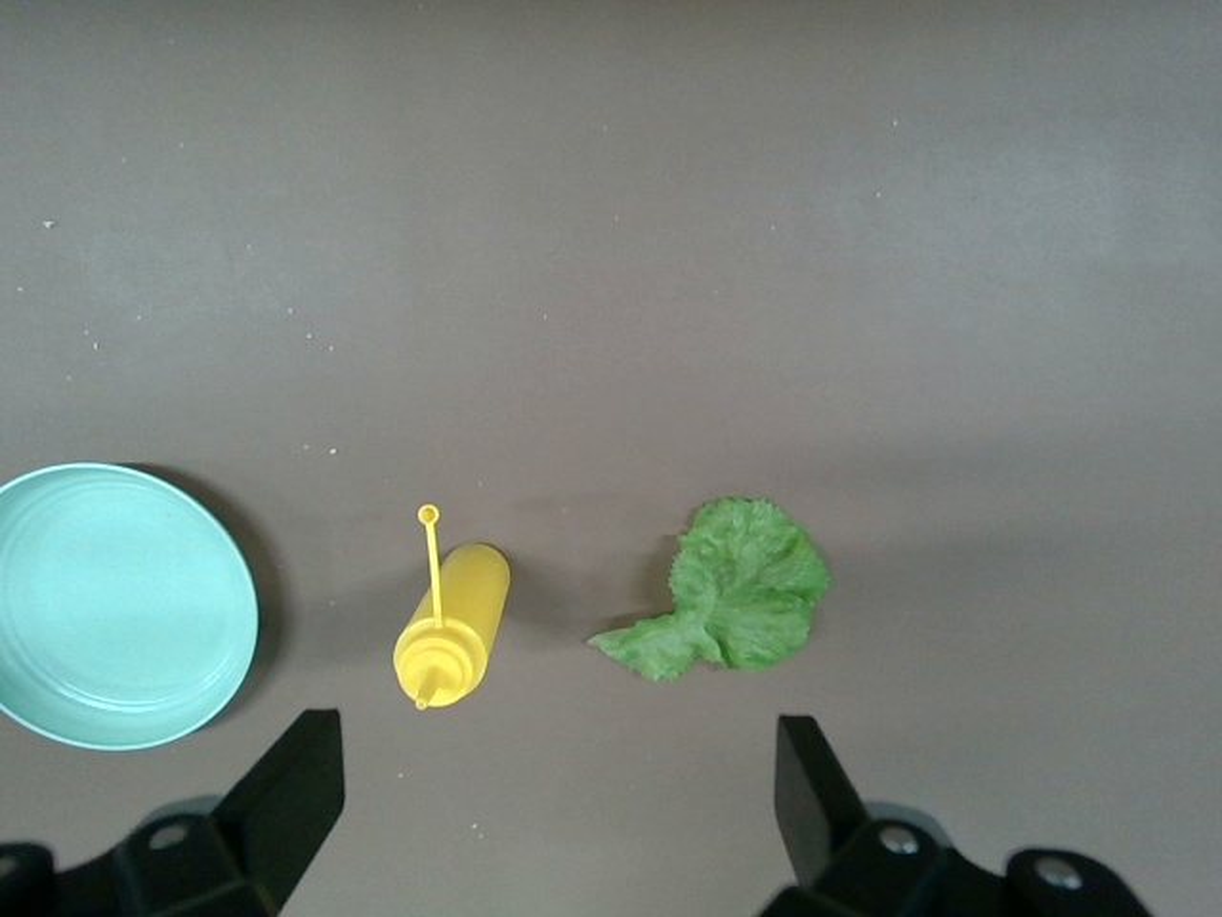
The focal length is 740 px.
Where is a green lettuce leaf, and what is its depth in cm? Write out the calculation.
Position in the image: (736, 598)
Opposite edges: (665, 679), (797, 521)
Span in the image = √((797 - 665)² + (679 - 521)²) = 206 px
Physical span ≈ 14.6 cm
Distance from the camera = focal length × physical span / span in the image = 740 × 14.6 / 206 = 52.4 cm
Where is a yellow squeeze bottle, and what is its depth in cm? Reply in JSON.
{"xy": [453, 623], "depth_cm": 38.0}
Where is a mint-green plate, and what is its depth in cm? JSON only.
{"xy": [115, 602], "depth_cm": 50.3}
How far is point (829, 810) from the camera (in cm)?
11.4
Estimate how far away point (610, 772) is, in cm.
54.6
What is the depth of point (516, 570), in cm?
51.7
